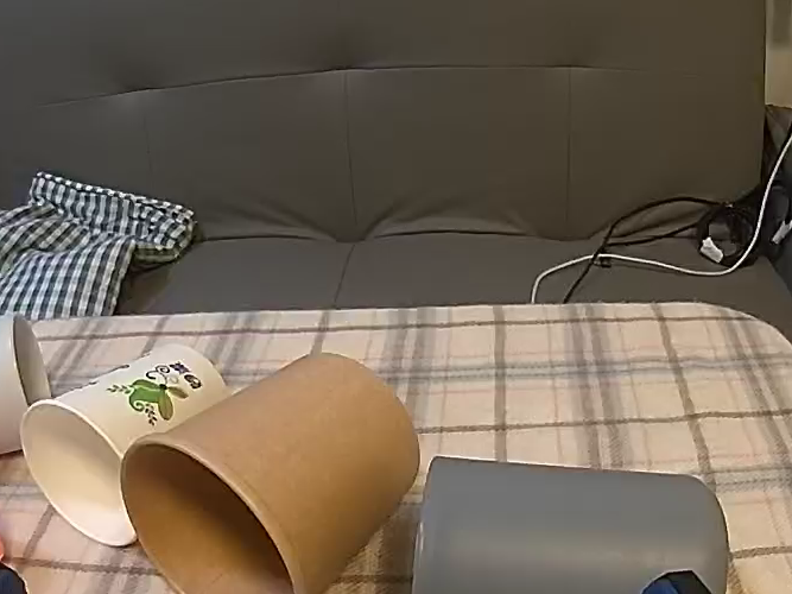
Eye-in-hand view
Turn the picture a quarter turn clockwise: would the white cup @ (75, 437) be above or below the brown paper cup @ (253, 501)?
Above.
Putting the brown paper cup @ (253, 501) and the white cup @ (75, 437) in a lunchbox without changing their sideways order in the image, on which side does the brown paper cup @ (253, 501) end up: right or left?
Right.
